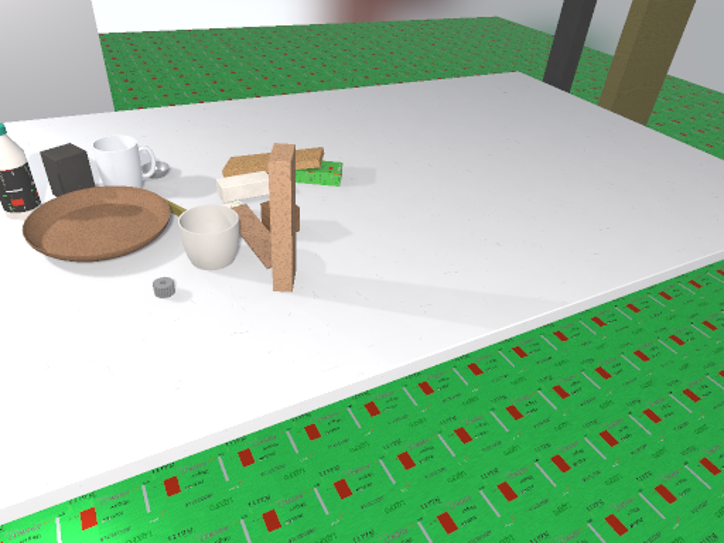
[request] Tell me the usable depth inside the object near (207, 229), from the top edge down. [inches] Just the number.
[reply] 2.8
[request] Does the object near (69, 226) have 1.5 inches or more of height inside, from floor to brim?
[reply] No
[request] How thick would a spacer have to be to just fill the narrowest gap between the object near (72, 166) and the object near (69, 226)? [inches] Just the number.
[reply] 0.7
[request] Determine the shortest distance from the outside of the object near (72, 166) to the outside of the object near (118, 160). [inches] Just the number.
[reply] 0.4
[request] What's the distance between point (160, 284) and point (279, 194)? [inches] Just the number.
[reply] 9.5
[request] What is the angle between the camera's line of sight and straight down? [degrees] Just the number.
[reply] 54
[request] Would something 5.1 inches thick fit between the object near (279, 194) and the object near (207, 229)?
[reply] No
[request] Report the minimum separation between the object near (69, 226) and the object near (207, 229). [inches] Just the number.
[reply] 2.0
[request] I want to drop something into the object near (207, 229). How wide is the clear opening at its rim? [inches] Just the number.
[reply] 3.6
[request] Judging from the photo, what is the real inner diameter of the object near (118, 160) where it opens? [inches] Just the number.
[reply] 3.0
